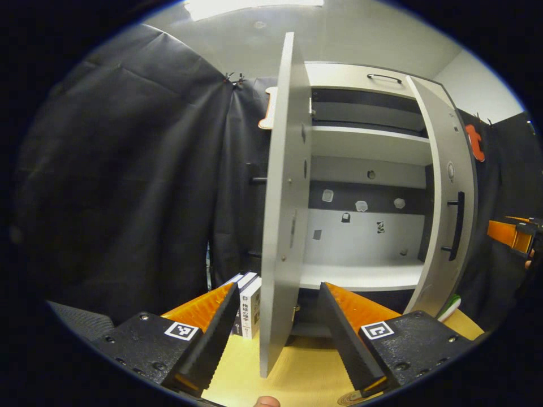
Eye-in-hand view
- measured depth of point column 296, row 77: 20.9 centimetres
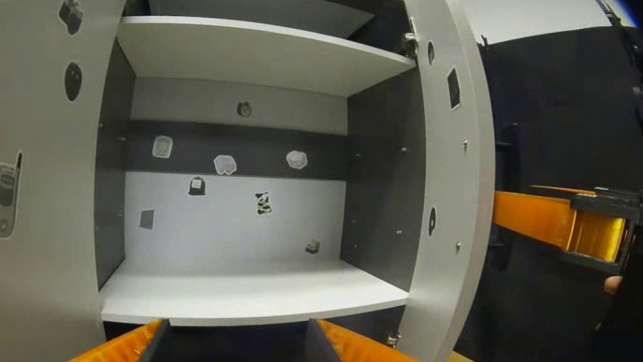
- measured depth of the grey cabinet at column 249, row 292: 42.1 centimetres
